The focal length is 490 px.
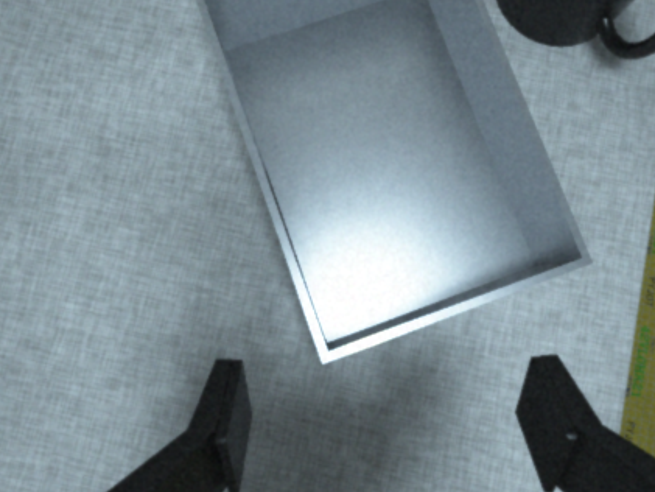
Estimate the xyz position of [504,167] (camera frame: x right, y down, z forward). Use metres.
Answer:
(0.111, -0.049, 0.303)

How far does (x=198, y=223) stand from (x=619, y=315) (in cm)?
27.6

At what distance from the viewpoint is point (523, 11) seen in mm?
312

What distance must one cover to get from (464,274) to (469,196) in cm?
5.0

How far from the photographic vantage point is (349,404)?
11.90 inches

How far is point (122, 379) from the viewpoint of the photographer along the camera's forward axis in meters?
0.303

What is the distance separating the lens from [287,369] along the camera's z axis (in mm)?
304

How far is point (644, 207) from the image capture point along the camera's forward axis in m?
0.317

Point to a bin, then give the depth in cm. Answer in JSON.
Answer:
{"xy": [388, 144], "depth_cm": 31.7}

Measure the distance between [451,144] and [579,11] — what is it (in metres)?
0.106

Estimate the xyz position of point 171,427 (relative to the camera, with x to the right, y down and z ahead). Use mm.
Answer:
(-94, 110, 300)

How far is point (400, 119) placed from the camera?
0.319 meters

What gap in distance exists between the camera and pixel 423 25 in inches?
12.86

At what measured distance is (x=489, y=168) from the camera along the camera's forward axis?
12.44 inches
